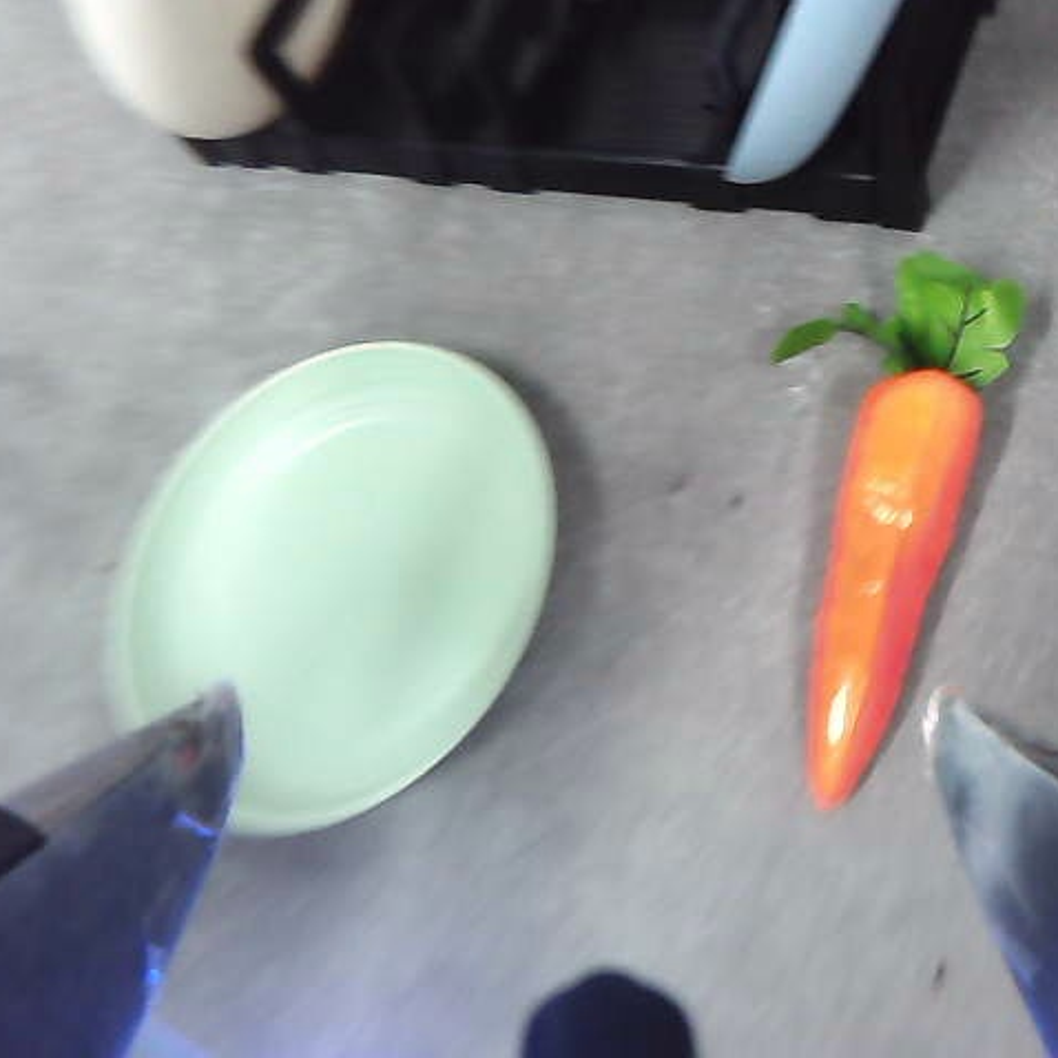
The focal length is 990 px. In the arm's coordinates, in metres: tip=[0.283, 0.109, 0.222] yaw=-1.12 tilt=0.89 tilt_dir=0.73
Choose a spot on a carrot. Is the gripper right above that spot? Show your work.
Carrot: at (913, 454)
Spot straight below the gripper: (803, 896)
Offset right in the picture ≈ 0.051 m
Offset up in the picture ≈ 0.124 m
Picture right, in the arm's axes = (cos(yaw), sin(yaw)) = (cos(-1.12), sin(-1.12)) = (0.436, -0.900)
Picture up, in the arm's axes = (-sin(yaw), cos(yaw)) = (0.900, 0.436)
Move = offset right * picture right + offset up * picture up = 0.051 * (0.436, -0.900) + 0.124 * (0.900, 0.436) = (0.134, 0.008) m
Target = tip + move = (0.283, 0.109) + (0.134, 0.008) = (0.417, 0.117) m
Length of the move = sqrt(0.134^2 + 0.008^2) = 0.134 m
Lined up (within 0.02 m)? 0.134 >= 0.02, so no
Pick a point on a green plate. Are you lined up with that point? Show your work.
Green plate: at (341, 550)
Spot straight below the gripper: (803, 896)
Offset right in the picture ≈ -0.180 m
Offset up in the picture ≈ 0.143 m
Picture right, in the arm's axes = (cos(yaw), sin(yaw)) = (cos(-1.12), sin(-1.12)) = (0.436, -0.900)
Picture up, in the arm's axes = (-sin(yaw), cos(yaw)) = (0.900, 0.436)
Move = offset right * picture right + offset up * picture up = -0.180 * (0.436, -0.900) + 0.143 * (0.900, 0.436) = (0.050, 0.224) m
Target = tip + move = (0.283, 0.109) + (0.050, 0.224) = (0.333, 0.333) m
Length of the move = sqrt(0.050^2 + 0.224^2) = 0.230 m
Lined up (within 0.02 m)? 0.230 >= 0.02, so no
